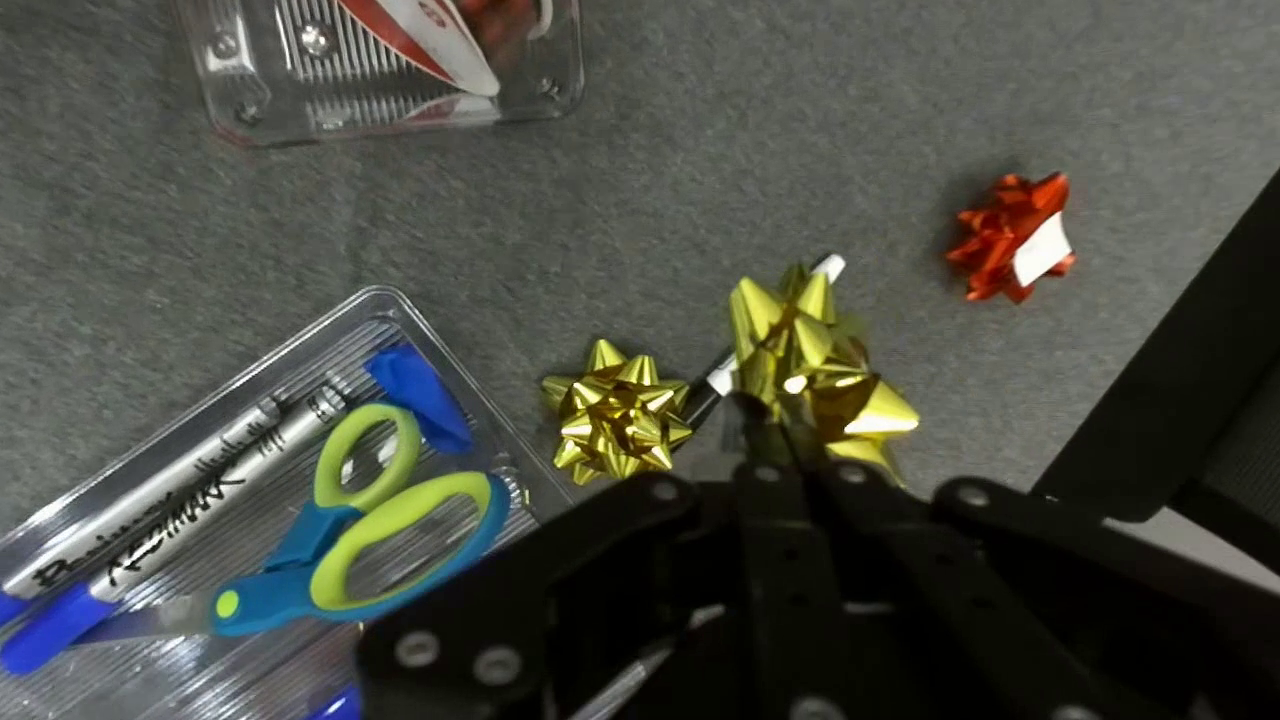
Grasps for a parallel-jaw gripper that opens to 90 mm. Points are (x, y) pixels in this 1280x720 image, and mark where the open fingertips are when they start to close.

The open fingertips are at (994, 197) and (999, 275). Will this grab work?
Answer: No

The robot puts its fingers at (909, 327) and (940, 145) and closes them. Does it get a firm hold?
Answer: No

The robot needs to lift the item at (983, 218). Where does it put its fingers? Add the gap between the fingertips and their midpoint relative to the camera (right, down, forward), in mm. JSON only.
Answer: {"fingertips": [[958, 313], [1041, 145]], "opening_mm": 88, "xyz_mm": [178, -65, 364]}

